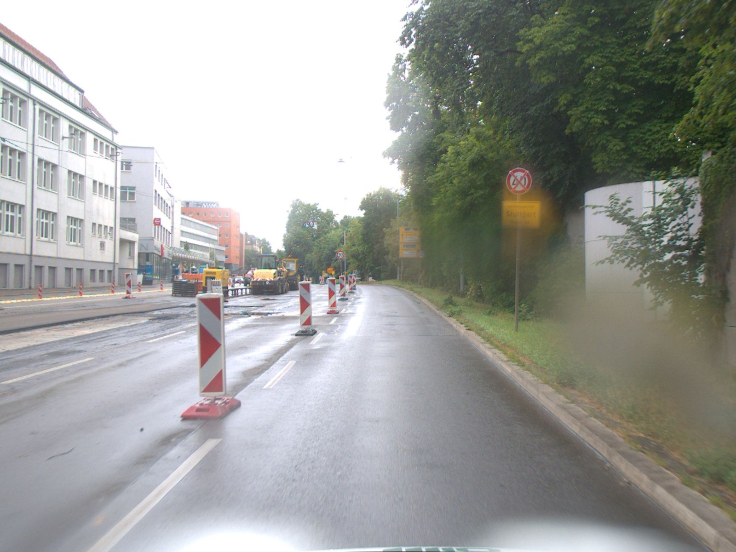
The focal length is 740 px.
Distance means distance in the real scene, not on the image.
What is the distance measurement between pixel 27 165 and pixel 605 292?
157 feet

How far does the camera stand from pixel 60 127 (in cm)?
6217

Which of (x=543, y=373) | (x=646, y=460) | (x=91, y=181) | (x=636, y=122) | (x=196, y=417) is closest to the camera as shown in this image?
(x=646, y=460)

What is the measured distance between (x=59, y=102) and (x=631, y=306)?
55216mm

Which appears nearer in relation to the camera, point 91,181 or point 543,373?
point 543,373

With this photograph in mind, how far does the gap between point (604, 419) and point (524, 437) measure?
2.97ft

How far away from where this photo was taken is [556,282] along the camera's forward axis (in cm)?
2452

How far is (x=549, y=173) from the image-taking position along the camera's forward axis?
1058 inches

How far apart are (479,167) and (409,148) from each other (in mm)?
35995

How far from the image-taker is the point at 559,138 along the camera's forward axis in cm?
2847

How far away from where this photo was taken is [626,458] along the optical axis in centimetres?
593

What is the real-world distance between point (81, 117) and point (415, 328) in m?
56.9

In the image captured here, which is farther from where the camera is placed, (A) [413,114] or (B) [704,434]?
(A) [413,114]

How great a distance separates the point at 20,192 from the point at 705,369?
177ft

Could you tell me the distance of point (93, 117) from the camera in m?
70.0

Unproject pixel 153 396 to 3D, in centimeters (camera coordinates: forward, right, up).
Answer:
(933, -265, -142)

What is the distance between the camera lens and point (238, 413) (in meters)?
8.08

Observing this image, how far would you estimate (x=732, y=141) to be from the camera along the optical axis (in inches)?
508

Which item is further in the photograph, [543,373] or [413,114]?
[413,114]

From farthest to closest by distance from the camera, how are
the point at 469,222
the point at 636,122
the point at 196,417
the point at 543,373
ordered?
the point at 469,222, the point at 636,122, the point at 543,373, the point at 196,417

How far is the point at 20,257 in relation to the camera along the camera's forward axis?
5544 centimetres

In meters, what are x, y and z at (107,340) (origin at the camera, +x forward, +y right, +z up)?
(16.86, -5.79, -1.37)

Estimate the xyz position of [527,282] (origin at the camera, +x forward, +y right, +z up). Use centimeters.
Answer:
(2887, 627, -25)
